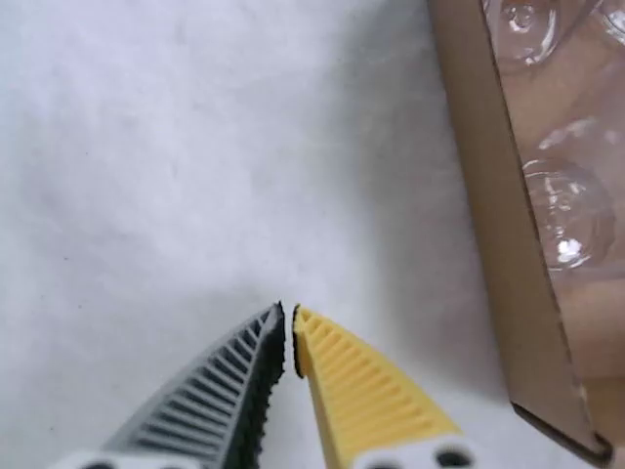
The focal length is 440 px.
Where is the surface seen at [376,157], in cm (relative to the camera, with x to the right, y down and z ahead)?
(2.7, -3.2, 17.8)

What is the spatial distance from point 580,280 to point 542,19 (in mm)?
97

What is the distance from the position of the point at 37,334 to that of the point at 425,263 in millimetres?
162

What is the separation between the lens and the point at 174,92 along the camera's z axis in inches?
7.38

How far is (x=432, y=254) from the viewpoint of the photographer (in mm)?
174

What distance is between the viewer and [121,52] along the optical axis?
19.1 cm

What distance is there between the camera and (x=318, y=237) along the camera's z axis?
0.177 meters

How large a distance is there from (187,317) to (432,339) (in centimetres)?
9.7

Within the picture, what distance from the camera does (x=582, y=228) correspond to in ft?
0.541

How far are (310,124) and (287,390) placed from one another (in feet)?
0.359

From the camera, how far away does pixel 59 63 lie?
194 millimetres

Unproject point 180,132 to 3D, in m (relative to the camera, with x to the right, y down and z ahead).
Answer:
(-0.055, -0.044, 0.186)

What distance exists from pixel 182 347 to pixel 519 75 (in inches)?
6.50

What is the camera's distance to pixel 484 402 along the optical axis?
16.8 centimetres

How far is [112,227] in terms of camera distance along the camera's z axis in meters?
0.185

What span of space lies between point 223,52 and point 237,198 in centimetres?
6.3

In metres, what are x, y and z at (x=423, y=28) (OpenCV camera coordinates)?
(0.046, -0.085, 0.180)

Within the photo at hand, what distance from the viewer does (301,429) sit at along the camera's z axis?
0.180 m
